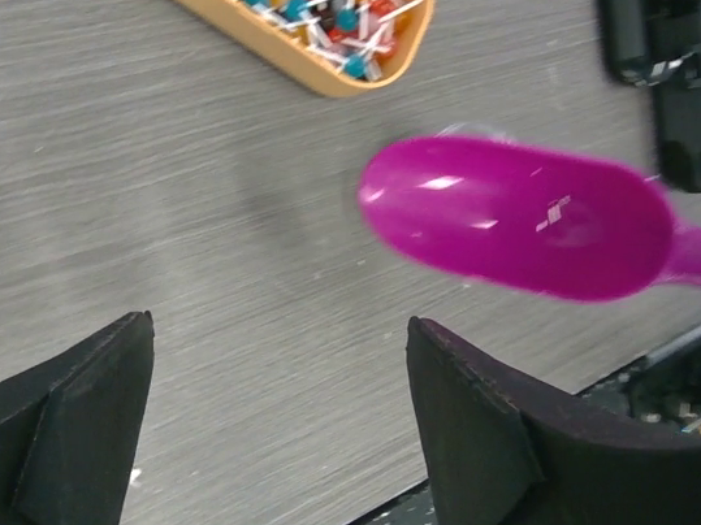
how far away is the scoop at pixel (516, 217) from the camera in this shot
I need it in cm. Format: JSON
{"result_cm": 24.6}
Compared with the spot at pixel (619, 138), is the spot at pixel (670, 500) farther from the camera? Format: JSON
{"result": false}
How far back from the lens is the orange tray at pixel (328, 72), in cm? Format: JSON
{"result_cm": 32.4}
